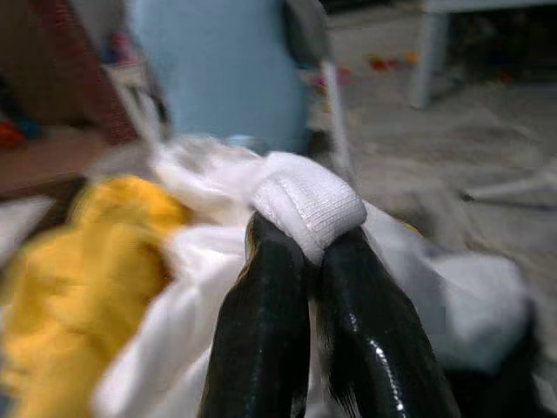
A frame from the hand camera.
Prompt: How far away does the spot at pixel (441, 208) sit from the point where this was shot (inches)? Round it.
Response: 44 inches

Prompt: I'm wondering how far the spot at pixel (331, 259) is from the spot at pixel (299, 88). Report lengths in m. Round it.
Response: 0.68 metres

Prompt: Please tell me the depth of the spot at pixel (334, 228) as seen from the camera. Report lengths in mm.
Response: 75 millimetres

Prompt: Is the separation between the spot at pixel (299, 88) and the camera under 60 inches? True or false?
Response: True

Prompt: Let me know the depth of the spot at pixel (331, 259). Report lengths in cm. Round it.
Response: 7 centimetres

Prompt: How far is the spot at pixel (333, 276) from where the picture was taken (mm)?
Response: 66 millimetres

